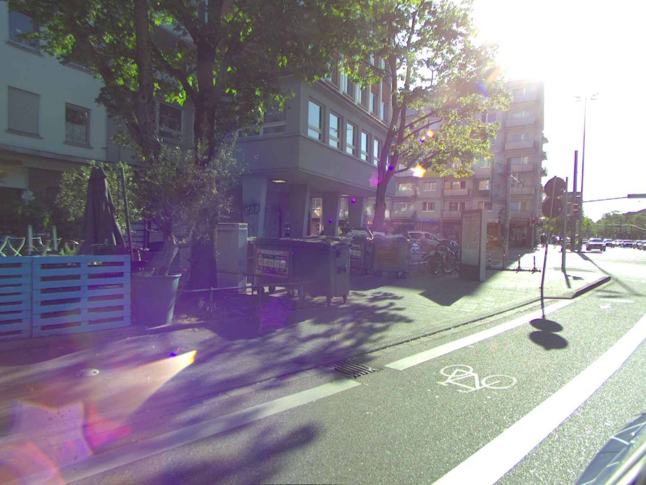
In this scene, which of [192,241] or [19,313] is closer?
[19,313]

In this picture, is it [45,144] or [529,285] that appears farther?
[45,144]

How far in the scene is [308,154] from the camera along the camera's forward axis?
18012 mm

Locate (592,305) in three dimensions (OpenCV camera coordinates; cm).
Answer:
(612, 138, 949)

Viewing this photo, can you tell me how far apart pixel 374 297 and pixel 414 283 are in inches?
120

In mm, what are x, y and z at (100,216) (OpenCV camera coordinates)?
(-3999, -446, 7007)

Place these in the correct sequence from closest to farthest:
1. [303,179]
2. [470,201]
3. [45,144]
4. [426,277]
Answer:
[426,277], [45,144], [303,179], [470,201]

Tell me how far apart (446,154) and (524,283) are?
6.86 m

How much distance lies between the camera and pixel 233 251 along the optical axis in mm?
9163

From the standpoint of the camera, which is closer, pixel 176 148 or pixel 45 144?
pixel 176 148

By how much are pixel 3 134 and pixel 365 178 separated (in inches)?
686

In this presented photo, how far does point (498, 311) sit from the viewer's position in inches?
332

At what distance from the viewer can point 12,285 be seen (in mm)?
4936

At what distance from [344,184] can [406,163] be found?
24.7 ft

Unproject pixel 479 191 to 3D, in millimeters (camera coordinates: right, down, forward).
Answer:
(20717, -6535, 54299)

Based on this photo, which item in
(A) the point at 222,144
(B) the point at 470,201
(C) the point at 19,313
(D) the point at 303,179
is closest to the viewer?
(C) the point at 19,313

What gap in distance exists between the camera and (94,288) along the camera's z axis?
5.49 m

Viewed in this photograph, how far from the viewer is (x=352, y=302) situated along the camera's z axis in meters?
8.50

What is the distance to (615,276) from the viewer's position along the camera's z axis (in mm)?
16096

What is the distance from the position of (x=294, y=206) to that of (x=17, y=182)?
513 inches

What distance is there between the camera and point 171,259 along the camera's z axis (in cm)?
615

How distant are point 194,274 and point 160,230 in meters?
1.92

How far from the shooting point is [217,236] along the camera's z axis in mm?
7839
